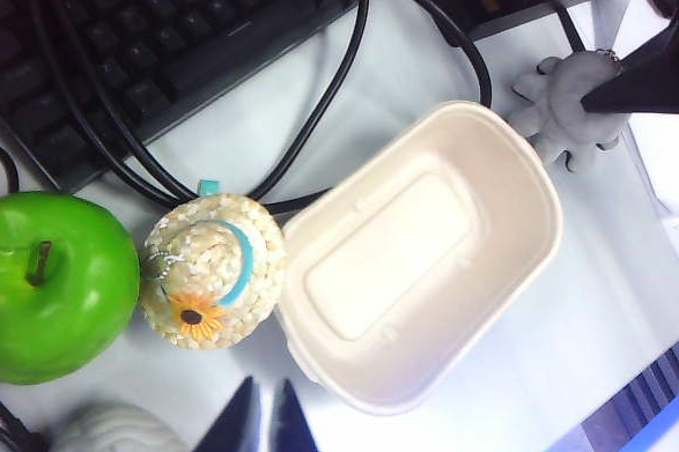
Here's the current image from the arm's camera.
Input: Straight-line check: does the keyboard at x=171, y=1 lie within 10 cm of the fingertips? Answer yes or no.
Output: No
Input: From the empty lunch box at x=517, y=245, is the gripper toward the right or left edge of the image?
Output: Left
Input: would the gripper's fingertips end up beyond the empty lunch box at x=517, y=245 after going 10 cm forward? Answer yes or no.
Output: No
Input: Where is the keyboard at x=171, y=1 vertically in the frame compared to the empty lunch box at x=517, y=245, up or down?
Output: Up
